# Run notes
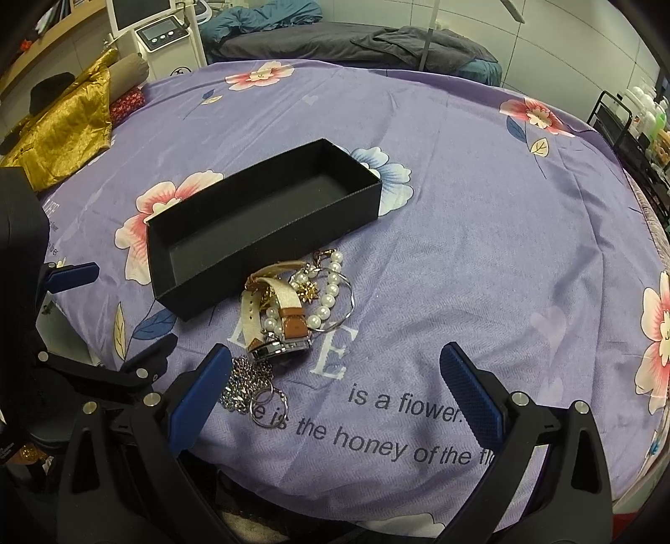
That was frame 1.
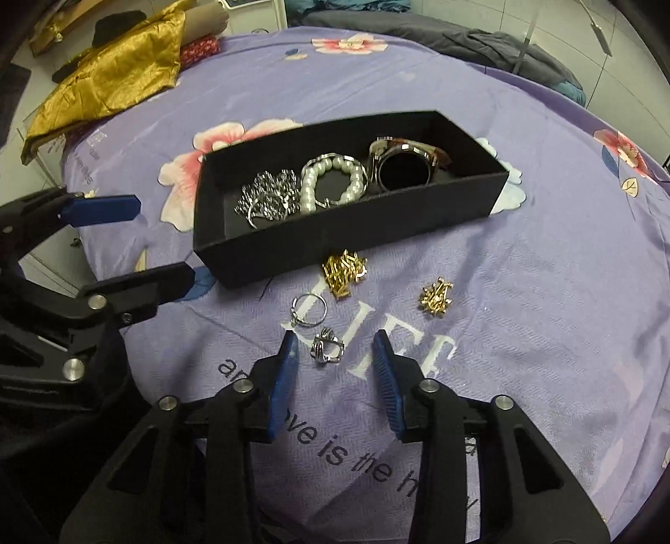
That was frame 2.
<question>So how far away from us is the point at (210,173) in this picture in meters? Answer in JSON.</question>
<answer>{"result_m": 0.163}</answer>
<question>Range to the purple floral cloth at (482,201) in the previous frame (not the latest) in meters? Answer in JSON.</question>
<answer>{"result_m": 0.232}</answer>
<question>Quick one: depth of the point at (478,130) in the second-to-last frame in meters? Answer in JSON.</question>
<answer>{"result_m": 0.304}</answer>
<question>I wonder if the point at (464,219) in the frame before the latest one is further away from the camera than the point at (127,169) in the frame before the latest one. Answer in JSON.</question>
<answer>{"result": false}</answer>
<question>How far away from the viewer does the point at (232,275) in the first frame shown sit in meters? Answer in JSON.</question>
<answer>{"result_m": 0.179}</answer>
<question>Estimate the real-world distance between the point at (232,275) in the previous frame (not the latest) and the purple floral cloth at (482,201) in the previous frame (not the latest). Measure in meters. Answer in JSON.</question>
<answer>{"result_m": 0.249}</answer>
